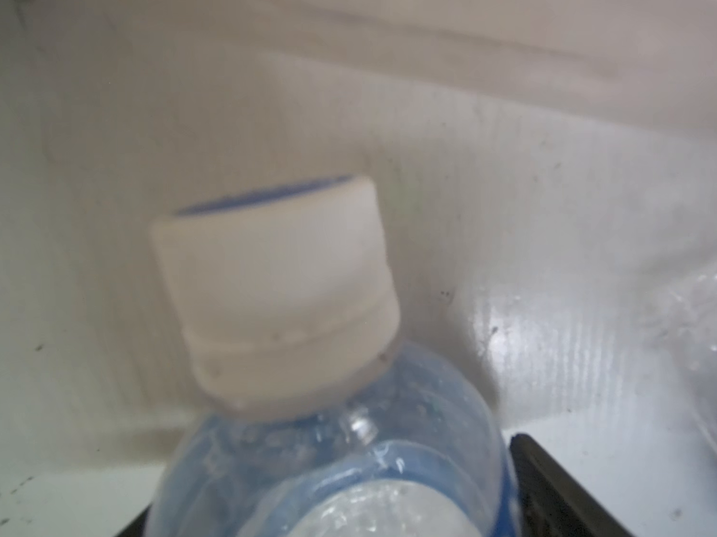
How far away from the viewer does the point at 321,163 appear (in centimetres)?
7.4

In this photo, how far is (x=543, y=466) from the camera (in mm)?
74

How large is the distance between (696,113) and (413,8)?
70mm

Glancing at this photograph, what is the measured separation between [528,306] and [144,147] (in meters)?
0.101

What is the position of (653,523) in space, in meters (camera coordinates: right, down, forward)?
(0.113, 0.091, 0.114)

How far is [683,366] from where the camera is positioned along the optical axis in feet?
0.305

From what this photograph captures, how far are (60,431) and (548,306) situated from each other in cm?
14.3

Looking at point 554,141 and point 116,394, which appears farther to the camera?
point 116,394

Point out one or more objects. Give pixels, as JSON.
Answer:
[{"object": "white-capped bottle", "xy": [325, 431]}]

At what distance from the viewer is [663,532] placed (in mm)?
116

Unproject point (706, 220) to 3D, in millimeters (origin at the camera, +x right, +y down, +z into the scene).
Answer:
(91, -12, 78)

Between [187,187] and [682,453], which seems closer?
[187,187]

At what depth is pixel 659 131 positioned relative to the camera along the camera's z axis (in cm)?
7.1

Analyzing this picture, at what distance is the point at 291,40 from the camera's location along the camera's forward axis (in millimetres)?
67

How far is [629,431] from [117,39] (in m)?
0.170

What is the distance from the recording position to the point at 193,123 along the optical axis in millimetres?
72

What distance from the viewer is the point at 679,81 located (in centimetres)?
6.9

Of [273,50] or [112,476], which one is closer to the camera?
[273,50]
